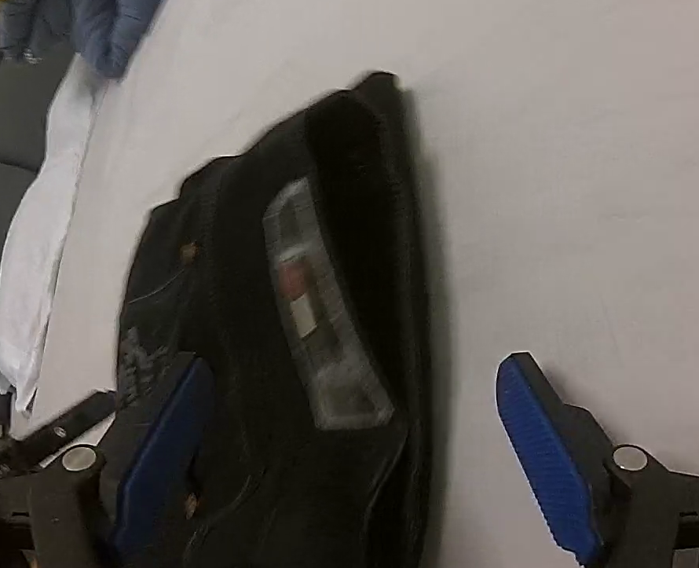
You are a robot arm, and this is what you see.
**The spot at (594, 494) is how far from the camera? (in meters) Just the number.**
0.07

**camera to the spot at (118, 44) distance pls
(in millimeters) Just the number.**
913

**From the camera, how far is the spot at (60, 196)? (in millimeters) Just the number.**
1195

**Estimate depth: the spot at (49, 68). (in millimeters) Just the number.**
1554

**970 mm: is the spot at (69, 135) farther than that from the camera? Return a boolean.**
true

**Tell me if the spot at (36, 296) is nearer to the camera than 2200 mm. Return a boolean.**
true

